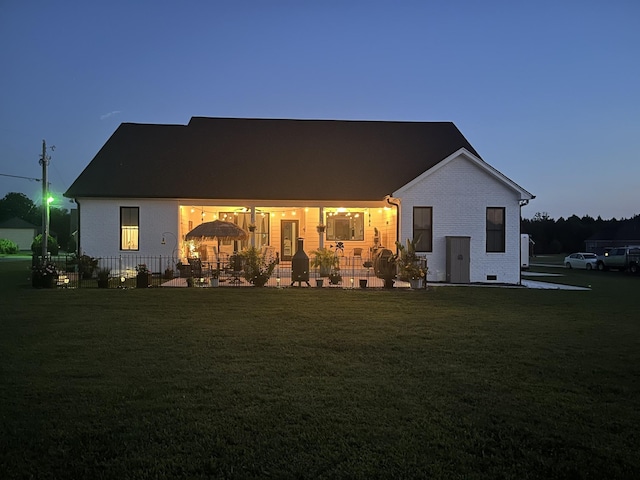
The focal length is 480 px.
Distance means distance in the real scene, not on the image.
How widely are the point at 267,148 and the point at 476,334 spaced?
1689 cm

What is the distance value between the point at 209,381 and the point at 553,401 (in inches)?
156

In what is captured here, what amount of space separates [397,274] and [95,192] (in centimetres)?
1273

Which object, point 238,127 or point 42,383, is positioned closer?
point 42,383

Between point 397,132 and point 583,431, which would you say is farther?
point 397,132

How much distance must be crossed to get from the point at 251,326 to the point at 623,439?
21.5 ft

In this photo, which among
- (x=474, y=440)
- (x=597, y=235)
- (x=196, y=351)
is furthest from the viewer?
(x=597, y=235)

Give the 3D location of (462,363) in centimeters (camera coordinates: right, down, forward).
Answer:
(201, 174, 680)

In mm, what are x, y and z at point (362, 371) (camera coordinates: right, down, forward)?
(560, 1732, 6363)

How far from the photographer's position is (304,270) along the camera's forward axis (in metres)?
16.8

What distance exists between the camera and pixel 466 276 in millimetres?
18844

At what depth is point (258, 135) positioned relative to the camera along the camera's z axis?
2447 centimetres

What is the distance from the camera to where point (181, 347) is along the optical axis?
7656mm

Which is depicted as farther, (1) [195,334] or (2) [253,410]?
(1) [195,334]

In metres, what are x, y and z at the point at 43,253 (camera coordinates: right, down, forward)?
(-14.25, 0.70, 24.91)

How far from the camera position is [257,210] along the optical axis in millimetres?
22953

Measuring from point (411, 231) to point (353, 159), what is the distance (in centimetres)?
571

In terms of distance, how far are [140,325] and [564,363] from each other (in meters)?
7.49

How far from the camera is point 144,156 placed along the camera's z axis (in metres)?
22.2

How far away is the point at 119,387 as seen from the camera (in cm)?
565

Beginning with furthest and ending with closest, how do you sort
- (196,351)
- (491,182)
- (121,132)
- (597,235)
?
(597,235)
(121,132)
(491,182)
(196,351)

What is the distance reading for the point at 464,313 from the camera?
11375 millimetres

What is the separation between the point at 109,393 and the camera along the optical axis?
214 inches
